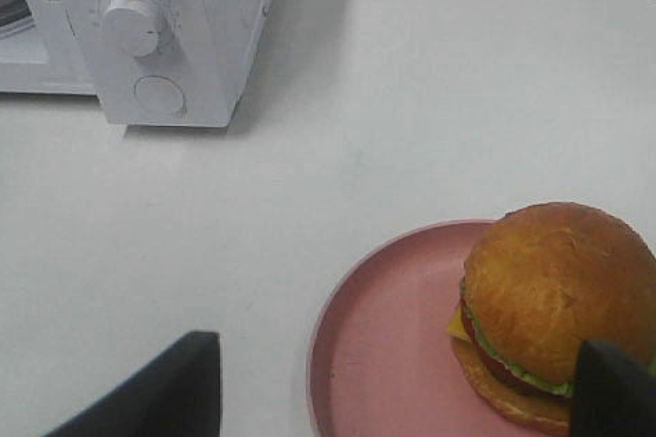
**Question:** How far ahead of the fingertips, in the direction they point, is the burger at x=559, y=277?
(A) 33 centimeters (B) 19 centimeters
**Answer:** B

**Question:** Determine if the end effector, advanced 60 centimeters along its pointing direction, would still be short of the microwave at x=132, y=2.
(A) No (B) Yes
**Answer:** A

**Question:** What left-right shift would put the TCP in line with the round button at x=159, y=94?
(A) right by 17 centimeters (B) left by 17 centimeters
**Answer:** B

